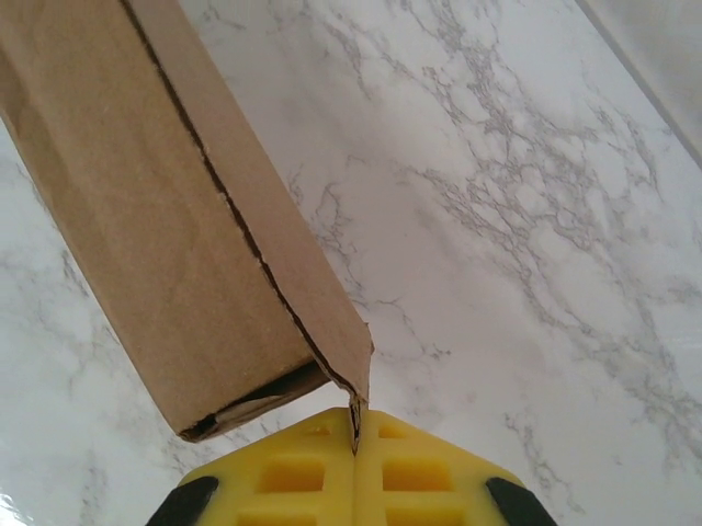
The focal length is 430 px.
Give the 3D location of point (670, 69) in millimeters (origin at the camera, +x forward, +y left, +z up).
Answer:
(431, -322, 199)

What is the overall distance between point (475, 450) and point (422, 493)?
0.272m

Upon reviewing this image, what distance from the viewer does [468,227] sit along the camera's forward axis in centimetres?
33.3

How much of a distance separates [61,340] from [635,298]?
0.431 meters

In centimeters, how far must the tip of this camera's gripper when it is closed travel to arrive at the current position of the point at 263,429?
18.7

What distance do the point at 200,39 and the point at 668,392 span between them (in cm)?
46.2

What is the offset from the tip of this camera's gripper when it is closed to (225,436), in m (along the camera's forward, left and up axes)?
(0.160, 0.074, -0.064)

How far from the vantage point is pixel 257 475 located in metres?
0.067

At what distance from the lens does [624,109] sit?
16.24 inches

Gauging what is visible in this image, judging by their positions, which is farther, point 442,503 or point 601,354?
point 601,354

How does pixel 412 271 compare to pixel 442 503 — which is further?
pixel 412 271

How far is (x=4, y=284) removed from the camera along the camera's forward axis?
23.2 cm

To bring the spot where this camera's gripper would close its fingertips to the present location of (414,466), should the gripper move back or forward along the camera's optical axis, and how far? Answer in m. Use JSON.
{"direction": "back", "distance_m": 0.023}

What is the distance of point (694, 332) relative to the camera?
389 mm

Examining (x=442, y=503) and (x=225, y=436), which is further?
(x=225, y=436)

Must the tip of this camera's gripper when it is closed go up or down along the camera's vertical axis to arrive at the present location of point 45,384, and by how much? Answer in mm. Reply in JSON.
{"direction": "down", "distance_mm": 27}

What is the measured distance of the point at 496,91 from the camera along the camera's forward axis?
36.6 cm

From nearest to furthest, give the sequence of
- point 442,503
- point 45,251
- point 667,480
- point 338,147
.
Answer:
point 442,503, point 45,251, point 338,147, point 667,480

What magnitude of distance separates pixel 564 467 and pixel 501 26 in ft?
1.216

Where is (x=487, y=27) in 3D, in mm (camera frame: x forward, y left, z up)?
(376, -120, 210)

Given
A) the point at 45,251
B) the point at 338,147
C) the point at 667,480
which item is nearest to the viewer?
the point at 45,251

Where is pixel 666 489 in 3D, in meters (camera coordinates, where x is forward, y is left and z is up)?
(0.348, -0.256, -0.181)

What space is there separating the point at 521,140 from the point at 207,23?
26.1cm

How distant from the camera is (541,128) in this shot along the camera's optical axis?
374 mm

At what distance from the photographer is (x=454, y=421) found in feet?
0.986

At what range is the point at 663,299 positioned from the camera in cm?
38.4

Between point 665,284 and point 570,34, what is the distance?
0.821 feet
